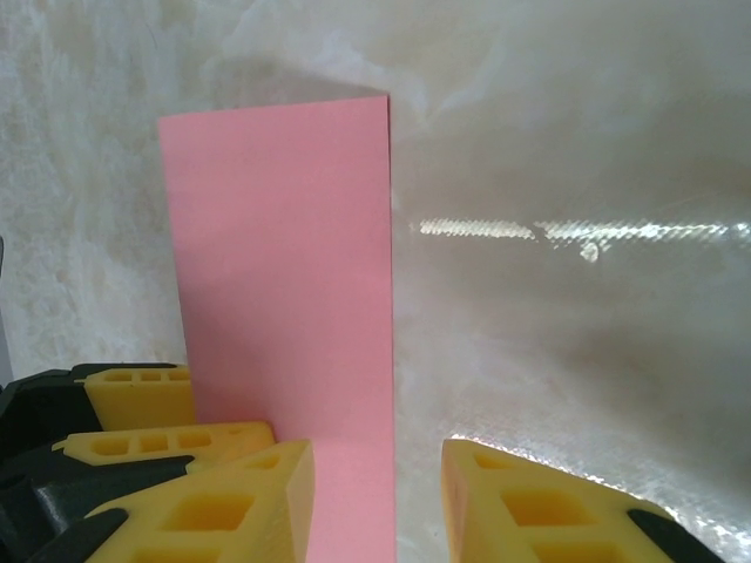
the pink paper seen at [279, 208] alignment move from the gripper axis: Left: 3 cm; up: 3 cm.
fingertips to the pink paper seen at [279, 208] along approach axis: 7 cm.
